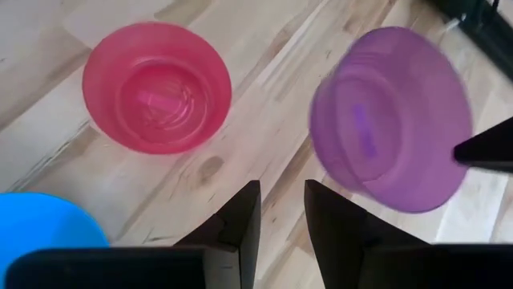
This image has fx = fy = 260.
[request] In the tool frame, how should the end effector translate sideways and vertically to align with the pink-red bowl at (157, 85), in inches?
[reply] left: 4.6 inches and up: 0.8 inches
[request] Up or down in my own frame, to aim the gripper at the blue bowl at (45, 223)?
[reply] down
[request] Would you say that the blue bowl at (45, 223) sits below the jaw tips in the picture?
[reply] yep
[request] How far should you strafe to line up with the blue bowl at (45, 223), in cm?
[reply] left: 18.5 centimeters
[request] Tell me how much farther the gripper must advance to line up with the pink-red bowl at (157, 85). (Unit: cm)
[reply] 16.9 centimeters
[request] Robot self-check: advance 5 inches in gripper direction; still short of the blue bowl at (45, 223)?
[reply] nope
